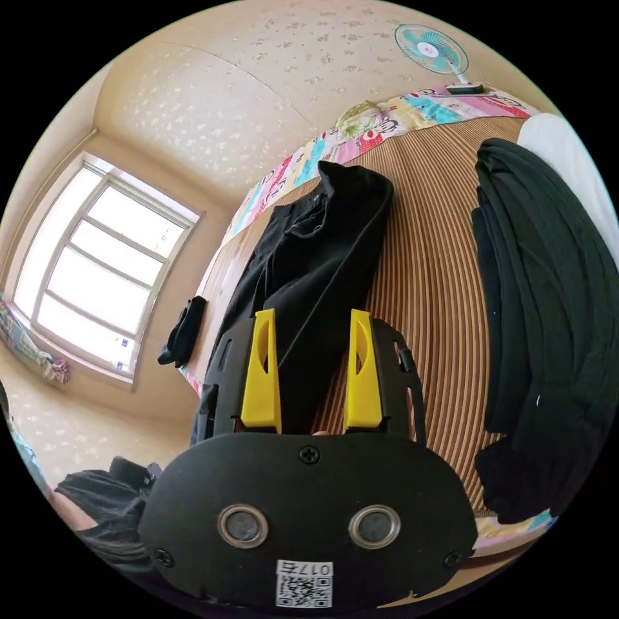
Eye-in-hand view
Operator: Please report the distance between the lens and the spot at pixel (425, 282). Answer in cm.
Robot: 20.8 cm
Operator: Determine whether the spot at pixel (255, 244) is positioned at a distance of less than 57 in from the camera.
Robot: yes
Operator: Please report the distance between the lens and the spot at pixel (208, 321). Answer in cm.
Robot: 76.4 cm
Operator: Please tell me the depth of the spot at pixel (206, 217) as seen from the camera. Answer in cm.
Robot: 157.1 cm
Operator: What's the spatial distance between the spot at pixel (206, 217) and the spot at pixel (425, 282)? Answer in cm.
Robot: 211.5 cm
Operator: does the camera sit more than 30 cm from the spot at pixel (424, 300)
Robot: no
